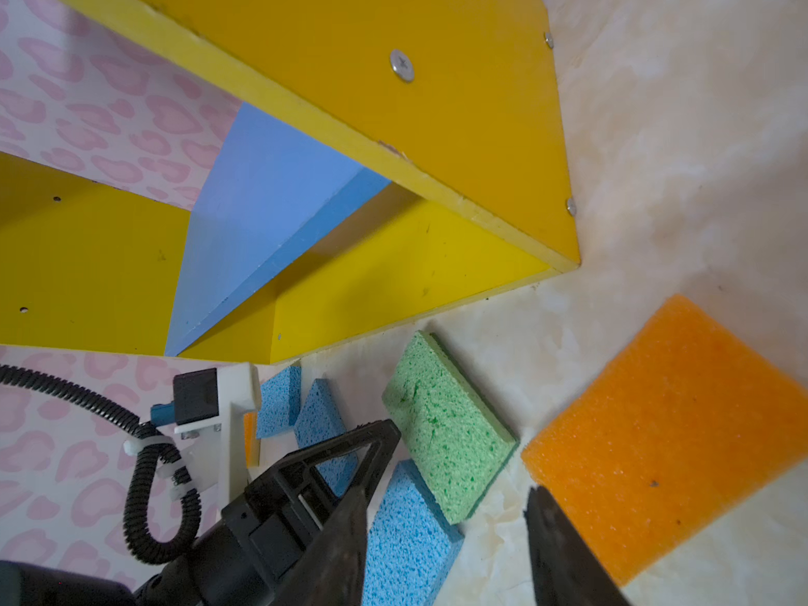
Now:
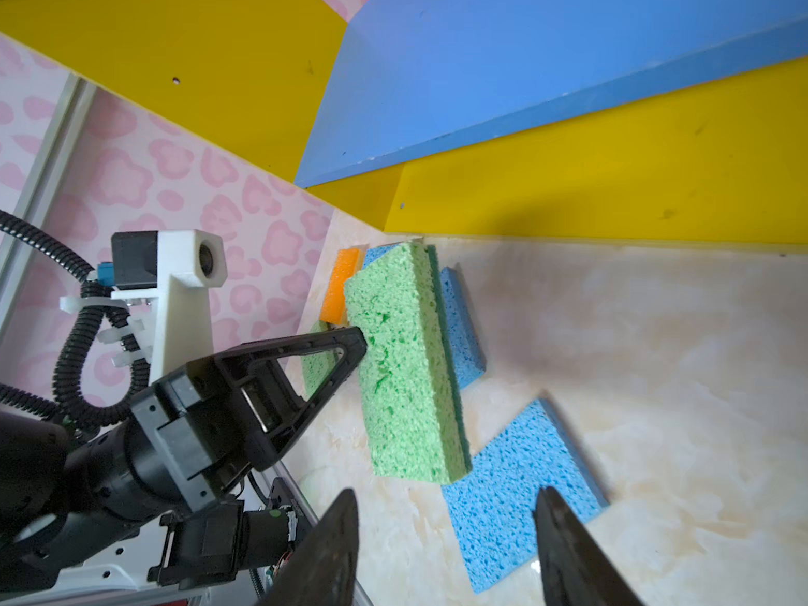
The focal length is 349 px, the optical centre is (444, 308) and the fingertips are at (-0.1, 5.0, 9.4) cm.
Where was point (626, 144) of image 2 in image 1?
[396, 248]
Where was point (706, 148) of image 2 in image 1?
[432, 240]
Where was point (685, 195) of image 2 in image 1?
[430, 274]
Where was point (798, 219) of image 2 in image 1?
[482, 274]
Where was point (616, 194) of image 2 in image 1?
[399, 285]
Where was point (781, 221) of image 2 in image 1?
[475, 278]
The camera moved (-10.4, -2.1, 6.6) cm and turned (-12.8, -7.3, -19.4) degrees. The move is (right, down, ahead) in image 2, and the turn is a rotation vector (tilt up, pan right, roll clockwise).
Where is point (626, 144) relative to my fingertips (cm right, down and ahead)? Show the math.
Match in image 1: (396, 248)
Lens distortion: small
Corrected for the turn = (396, 248) rotated by (12.8, 7.3, 19.4) degrees = (476, 159)
Shift in x = 476 − 626 = -150 px
Pixels from centre = 476 − 444 = 32 px
Depth = (focal length × move right − pixels from centre × move ahead) ÷ shift = (349 × (-10.4) − 32 × 6.6) ÷ (-150) = (-3629.6 − 211.2) ÷ (-150) = -3840.8 ÷ (-150) = 25.6 cm
Right of the camera ≈ 13.4 cm
Down from the camera ≈ -11.3 cm
Offset = (right, down, depth) − fingertips = (13.4, -11.3, 25.6) − (-0.1, 5.0, 9.4) = (13.5, -16.3, 16.2) cm
Between the fingers? no
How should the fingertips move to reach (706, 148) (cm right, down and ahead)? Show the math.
Match in image 1: (432, 240)
Lens distortion: small
Corrected for the turn = (432, 240) rotated by (12.8, 7.3, 19.4) degrees = (516, 162)
Shift in x = 516 − 706 = -190 px
Pixels from centre = 516 − 444 = 72 px
Depth = (focal length × move right − pixels from centre × move ahead) ÷ shift = (349 × (-10.4) − 72 × 6.6) ÷ (-190) = (-3629.6 − 475.2) ÷ (-190) = -4104.8 ÷ (-190) = 21.6 cm
Right of the camera ≈ 16.2 cm
Down from the camera ≈ -9.3 cm
Offset = (right, down, depth) − fingertips = (16.2, -9.3, 21.6) − (-0.1, 5.0, 9.4) = (16.3, -14.3, 12.2) cm
Between the fingers? no
